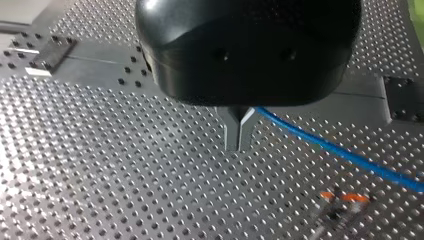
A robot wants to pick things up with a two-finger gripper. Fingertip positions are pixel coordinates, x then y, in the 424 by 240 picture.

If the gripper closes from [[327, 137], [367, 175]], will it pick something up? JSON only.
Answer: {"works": false, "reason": "misses"}

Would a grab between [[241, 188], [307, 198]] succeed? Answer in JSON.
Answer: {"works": false, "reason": "misses"}

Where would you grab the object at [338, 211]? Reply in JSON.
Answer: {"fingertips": [[306, 199], [375, 212]]}

